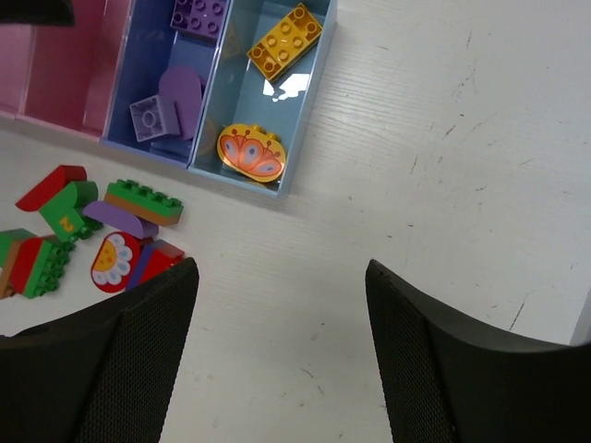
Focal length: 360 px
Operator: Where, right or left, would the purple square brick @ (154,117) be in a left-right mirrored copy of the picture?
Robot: right
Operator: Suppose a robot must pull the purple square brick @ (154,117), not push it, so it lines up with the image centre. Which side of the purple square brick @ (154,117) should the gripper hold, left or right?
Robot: right
